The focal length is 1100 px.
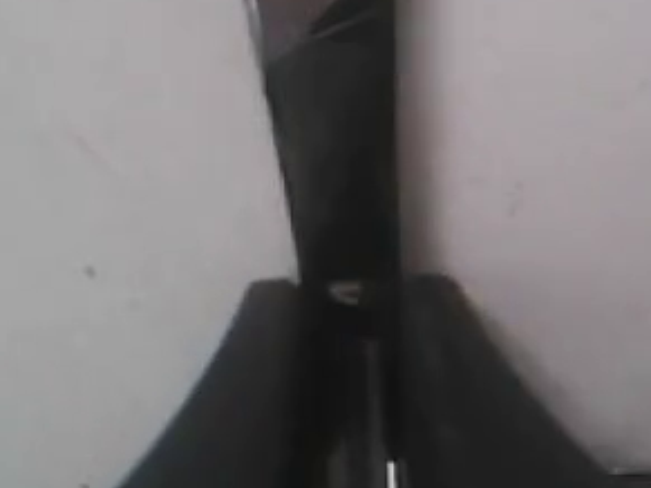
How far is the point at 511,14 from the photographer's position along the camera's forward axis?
0.368 ft

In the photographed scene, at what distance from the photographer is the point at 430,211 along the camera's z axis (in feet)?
0.394

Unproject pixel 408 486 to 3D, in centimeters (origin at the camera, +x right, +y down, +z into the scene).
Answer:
(0.9, 2.7, 12.5)

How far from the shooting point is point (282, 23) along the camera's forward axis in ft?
0.362

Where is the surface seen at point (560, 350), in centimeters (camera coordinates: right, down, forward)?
(2.6, 1.2, 12.4)

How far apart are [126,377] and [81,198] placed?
0.022 meters

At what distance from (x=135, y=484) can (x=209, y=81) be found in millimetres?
48

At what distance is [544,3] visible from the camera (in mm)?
112

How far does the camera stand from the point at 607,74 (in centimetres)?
11.3

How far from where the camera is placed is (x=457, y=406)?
9.4cm

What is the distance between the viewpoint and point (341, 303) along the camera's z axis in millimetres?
119

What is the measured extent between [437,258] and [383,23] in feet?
0.090

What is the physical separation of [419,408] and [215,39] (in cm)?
4.4

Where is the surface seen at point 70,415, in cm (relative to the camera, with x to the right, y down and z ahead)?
(-3.0, 2.0, 13.3)

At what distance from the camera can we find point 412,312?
11.3 cm

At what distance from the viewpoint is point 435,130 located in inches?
4.60

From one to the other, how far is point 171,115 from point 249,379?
0.034m
